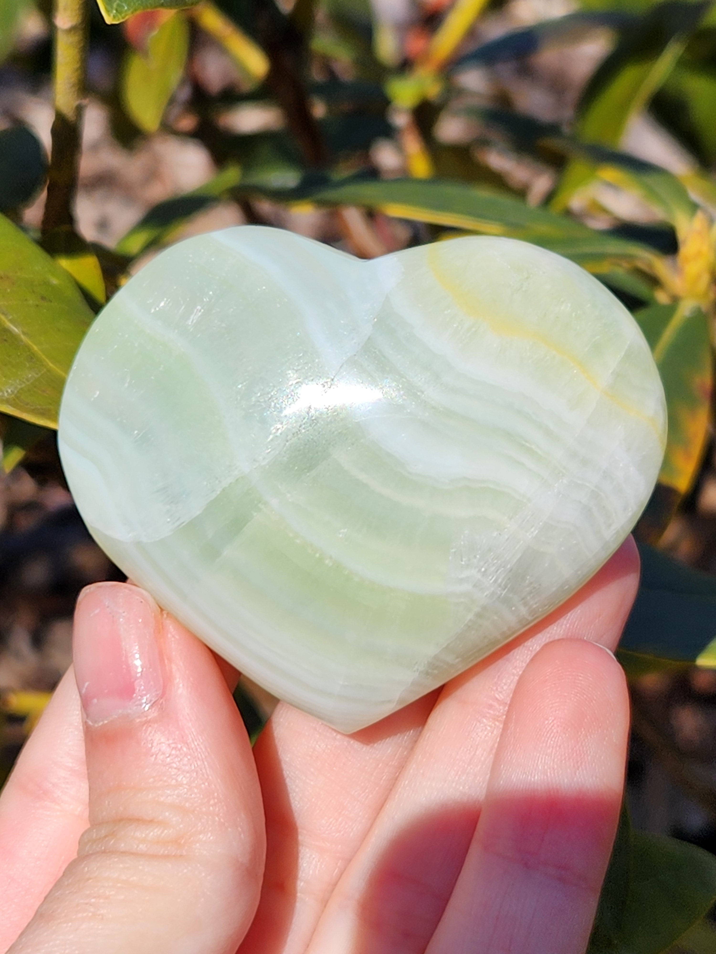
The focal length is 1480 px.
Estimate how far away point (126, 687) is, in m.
0.183
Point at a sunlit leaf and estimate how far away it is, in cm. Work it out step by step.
Position in the image: (485, 217)
Opposite edges: (273, 194), (657, 257)
Apparent size = sqrt((657 - 273)**2 + (257 - 194)**2) = 389 px
Real size ~ 6.1 cm
Depth = focal length * real size / apparent size = 1480 * 6.1 / 389 = 23.2 cm
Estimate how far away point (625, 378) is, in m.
0.180
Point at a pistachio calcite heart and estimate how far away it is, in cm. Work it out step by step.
Position in the image: (360, 450)
Opposite edges: (64, 455), (661, 446)
Apparent size = sqrt((661 - 64)**2 + (455 - 446)**2) = 597 px
Real size ~ 7.2 cm
Depth = focal length * real size / apparent size = 1480 * 7.2 / 597 = 17.8 cm
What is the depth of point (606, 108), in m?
0.281
